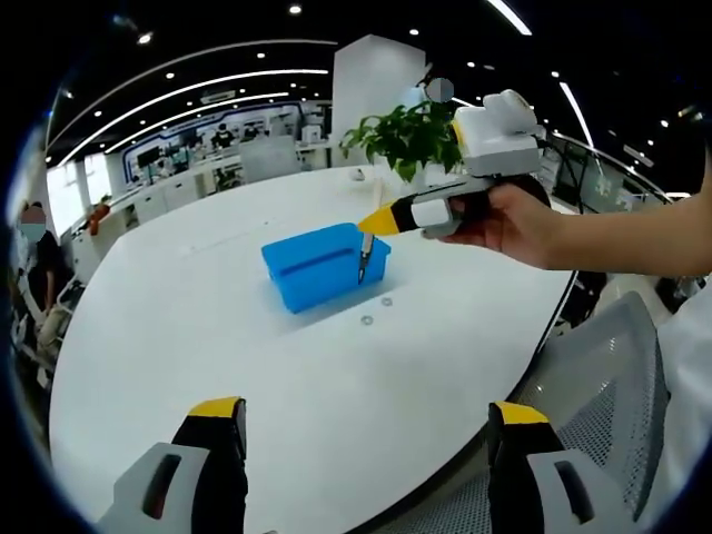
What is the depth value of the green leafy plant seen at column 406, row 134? about 53.8 centimeters
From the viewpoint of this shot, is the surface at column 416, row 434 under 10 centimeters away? no
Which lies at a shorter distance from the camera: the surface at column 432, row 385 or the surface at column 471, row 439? the surface at column 471, row 439
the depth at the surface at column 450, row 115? about 53.4 centimeters
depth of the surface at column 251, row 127 about 391.4 centimeters
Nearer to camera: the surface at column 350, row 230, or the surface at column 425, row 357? the surface at column 425, row 357
